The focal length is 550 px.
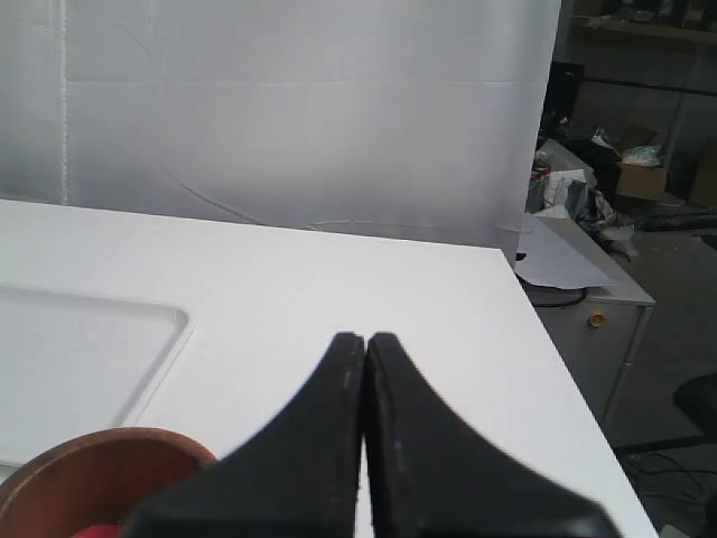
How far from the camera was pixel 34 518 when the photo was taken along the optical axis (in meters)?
0.23

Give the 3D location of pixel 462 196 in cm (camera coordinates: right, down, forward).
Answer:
(16.7, -8.2, 87.7)

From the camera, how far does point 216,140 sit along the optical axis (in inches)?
31.73

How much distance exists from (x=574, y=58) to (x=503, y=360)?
3684mm

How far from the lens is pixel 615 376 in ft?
4.40

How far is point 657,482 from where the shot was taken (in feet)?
5.31

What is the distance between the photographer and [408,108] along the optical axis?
0.81m

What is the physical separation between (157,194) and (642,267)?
2.93 metres

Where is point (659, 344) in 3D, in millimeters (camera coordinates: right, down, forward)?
(1245, 397, 2298)

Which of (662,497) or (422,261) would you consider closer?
(422,261)

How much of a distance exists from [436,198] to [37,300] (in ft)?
1.86

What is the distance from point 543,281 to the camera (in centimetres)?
115.4

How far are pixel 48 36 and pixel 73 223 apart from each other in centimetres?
24.7

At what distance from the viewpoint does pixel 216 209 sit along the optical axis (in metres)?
0.85

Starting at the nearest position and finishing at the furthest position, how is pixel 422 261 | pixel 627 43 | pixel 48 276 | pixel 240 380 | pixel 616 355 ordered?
pixel 240 380 → pixel 48 276 → pixel 422 261 → pixel 616 355 → pixel 627 43

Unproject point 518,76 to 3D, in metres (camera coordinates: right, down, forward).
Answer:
(0.231, -0.247, 0.799)

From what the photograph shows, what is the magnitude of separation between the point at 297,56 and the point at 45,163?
39.1 cm

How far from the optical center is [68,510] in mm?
245

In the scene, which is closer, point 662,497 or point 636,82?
point 662,497

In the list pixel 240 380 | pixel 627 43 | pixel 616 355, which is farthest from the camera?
pixel 627 43

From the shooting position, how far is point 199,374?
46.2 centimetres

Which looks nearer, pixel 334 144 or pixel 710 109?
pixel 334 144

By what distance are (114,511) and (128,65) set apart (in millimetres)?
642
